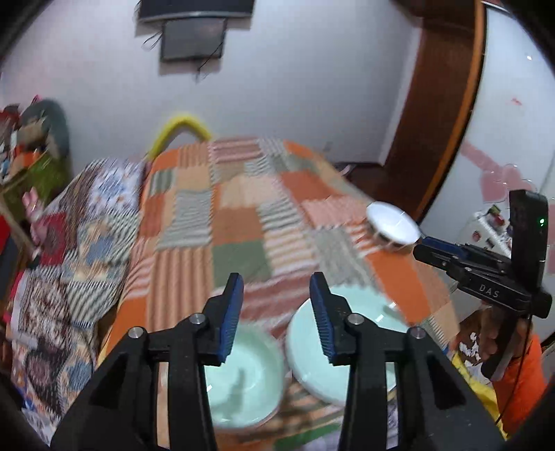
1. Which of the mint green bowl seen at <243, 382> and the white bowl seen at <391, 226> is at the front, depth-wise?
the mint green bowl
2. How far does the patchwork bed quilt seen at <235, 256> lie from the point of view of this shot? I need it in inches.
16.0 inches
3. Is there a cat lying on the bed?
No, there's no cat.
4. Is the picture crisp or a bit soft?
The picture is a bit soft, with fine details looking slightly blurred.
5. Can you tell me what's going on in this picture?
Black gripper jaws reach over a bed with a patchwork cover where pale green and white dishes are laid out, while a person's arm in an orange sleeve holds a similar black device on the right.
